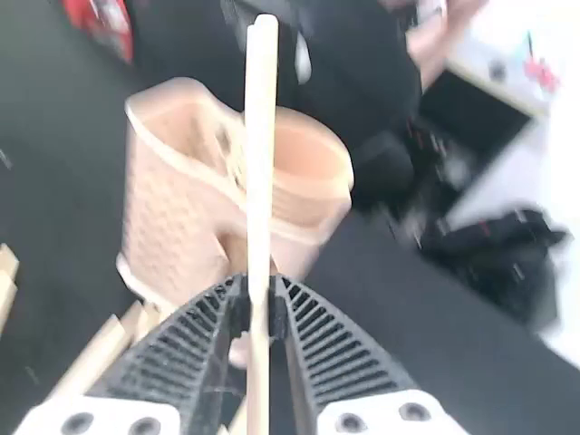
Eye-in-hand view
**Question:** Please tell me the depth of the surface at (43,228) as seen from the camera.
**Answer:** around 34.1 centimetres

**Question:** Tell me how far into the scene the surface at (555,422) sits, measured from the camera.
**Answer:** around 39.6 centimetres

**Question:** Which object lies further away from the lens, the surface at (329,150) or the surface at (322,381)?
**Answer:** the surface at (329,150)

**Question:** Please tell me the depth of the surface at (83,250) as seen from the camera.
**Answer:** around 34.1 centimetres

